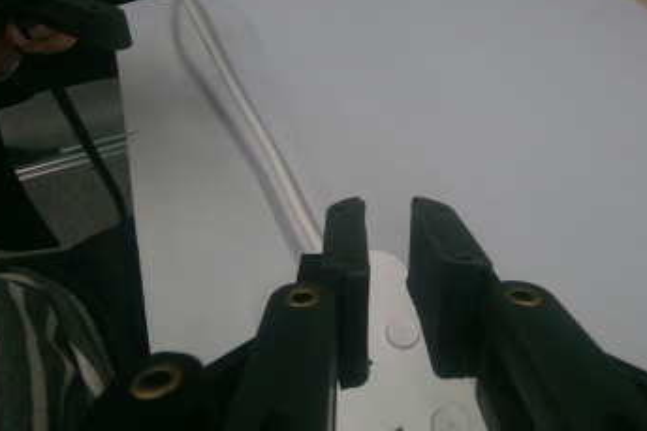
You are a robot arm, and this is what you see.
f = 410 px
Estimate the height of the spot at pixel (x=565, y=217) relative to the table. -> 0.0 centimetres
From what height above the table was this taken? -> 22.1 centimetres
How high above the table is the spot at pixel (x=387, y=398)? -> 3.2 centimetres
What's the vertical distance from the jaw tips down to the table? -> 12.6 centimetres
